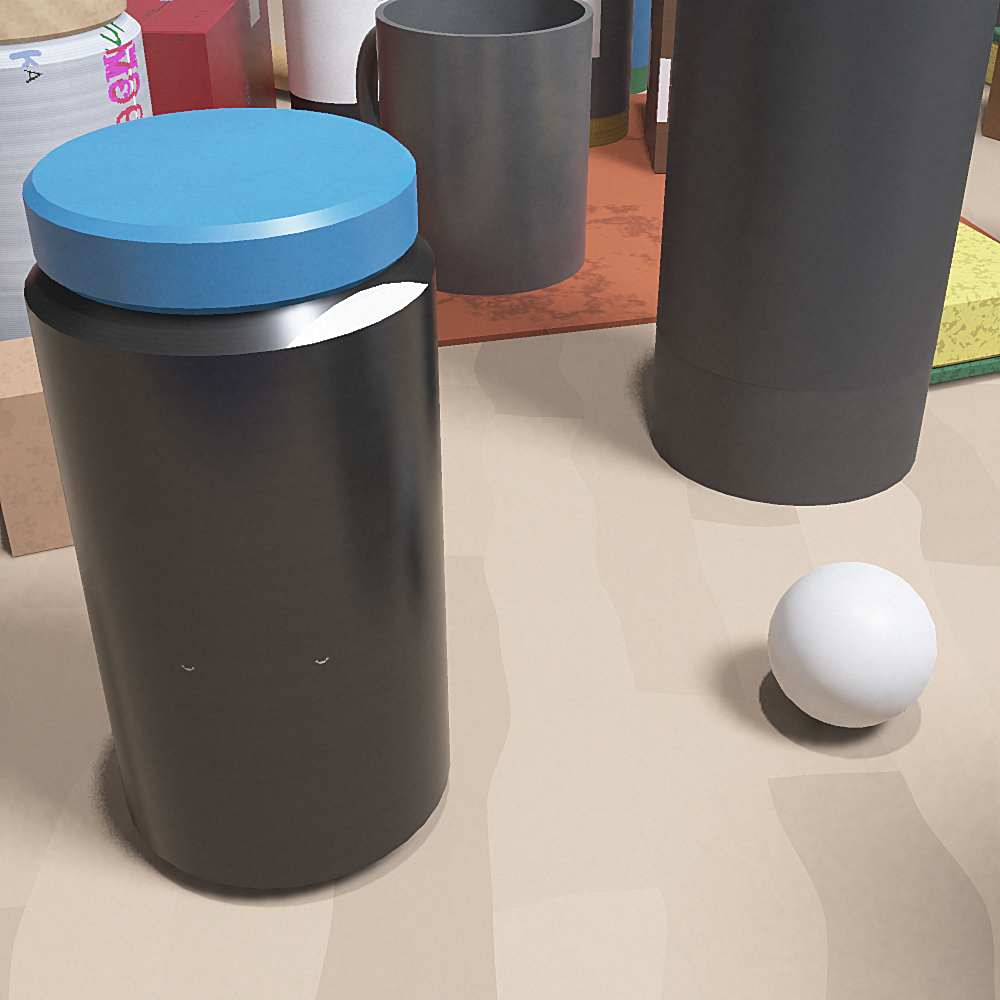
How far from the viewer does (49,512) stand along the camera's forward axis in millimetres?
396

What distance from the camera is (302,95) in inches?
25.59

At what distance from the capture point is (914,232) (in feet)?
1.251

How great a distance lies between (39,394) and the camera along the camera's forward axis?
0.378 metres

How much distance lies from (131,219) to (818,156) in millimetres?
211

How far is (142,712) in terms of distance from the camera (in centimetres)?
27.0

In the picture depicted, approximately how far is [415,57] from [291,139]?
0.278 meters

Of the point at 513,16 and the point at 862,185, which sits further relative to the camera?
the point at 513,16

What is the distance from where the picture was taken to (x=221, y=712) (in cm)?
26.1

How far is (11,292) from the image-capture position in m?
0.414

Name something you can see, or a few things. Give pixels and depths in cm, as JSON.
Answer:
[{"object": "jar", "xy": [252, 478], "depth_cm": 23.4}]

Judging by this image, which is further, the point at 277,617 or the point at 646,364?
the point at 646,364

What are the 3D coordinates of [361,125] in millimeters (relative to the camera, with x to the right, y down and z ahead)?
(-26, -71, 259)

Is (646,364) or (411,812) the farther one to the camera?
(646,364)

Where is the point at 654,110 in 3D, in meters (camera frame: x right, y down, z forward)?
(0.076, -0.192, 0.677)

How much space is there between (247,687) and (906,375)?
0.238m

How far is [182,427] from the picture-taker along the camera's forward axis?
0.228 metres

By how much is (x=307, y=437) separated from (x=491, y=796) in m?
0.119
